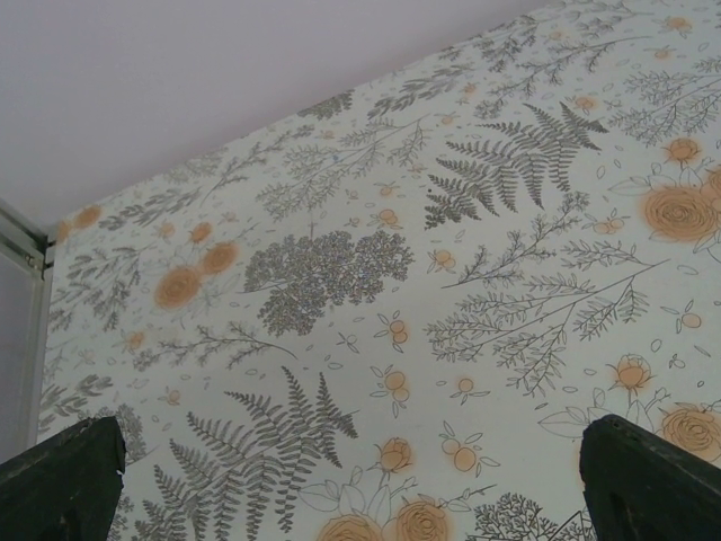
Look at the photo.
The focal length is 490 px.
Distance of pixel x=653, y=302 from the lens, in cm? Around 29.2 cm
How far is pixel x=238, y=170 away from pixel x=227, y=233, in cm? Around 7.4 cm
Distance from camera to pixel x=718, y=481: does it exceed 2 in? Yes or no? Yes
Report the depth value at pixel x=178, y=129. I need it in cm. Around 46.3 cm
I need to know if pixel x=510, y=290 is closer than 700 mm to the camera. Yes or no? Yes
